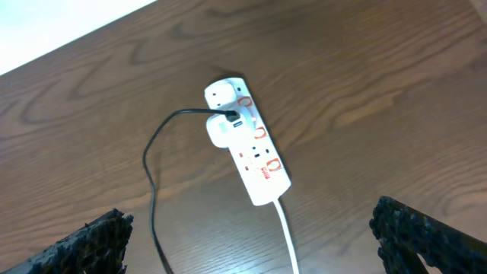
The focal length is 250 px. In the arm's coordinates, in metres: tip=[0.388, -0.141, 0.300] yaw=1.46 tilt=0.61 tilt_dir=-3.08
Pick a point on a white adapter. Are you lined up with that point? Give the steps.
White adapter: pixel (239, 133)
Spot straight below the gripper: (263, 190)
Error right in the image ~ -0.034 m
Error up in the image ~ 0.083 m
Image right, in the arm's axes = (cos(yaw), sin(yaw)) = (cos(1.46), sin(1.46)) = (0.111, 0.994)
Image up, in the arm's axes = (-sin(yaw), cos(yaw)) = (-0.994, 0.111)
Move = error right * image right + error up * image up = -0.034 * (0.111, 0.994) + 0.083 * (-0.994, 0.111) = (-0.086, -0.025) m
New position = tip + move = (0.388, -0.141) + (-0.086, -0.025) = (0.302, -0.166) m
Distance to move = sqrt((-0.086)**2 + (-0.025)**2) = 0.090 m
Lined up (within 0.02 m)? 0.090 >= 0.02, so no
